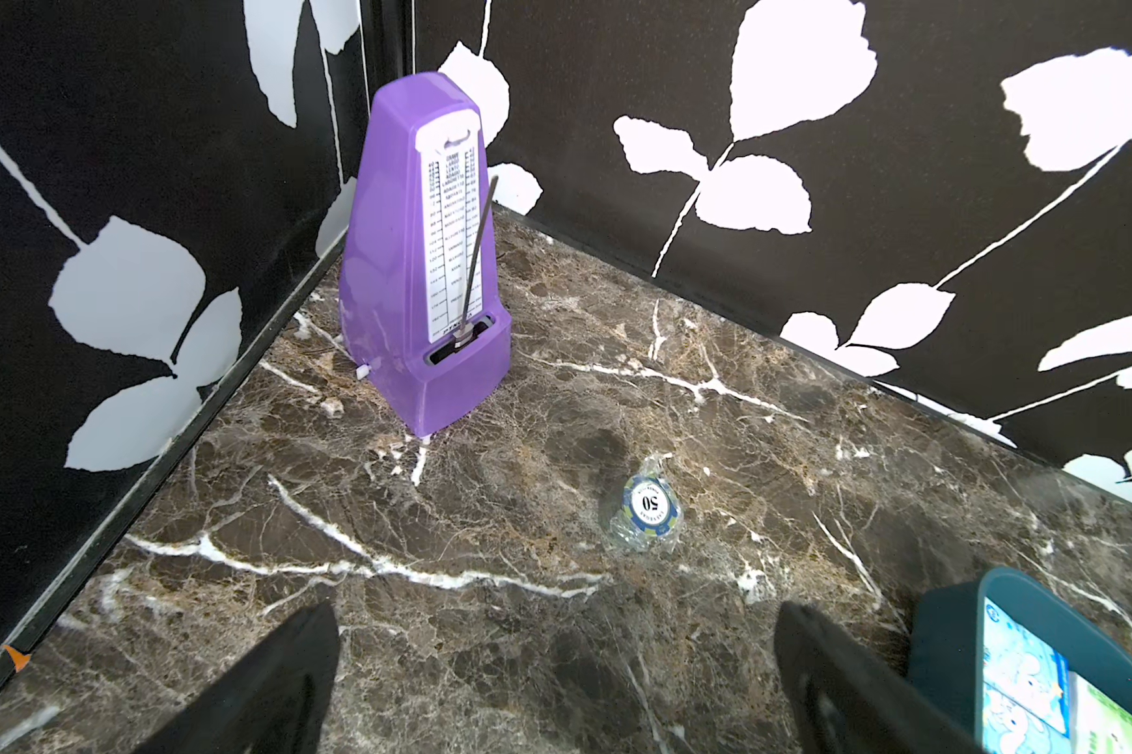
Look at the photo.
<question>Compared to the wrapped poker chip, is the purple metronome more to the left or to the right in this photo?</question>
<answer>Left</answer>
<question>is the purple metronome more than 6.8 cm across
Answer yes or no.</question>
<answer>Yes</answer>
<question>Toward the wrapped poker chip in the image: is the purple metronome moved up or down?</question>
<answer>Down</answer>
